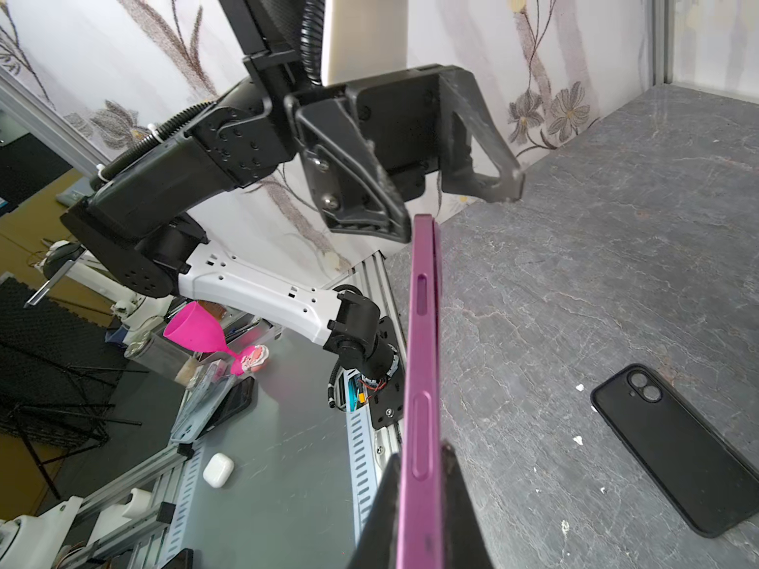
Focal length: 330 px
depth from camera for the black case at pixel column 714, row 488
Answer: around 12.2 inches
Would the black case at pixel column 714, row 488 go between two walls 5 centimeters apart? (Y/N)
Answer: N
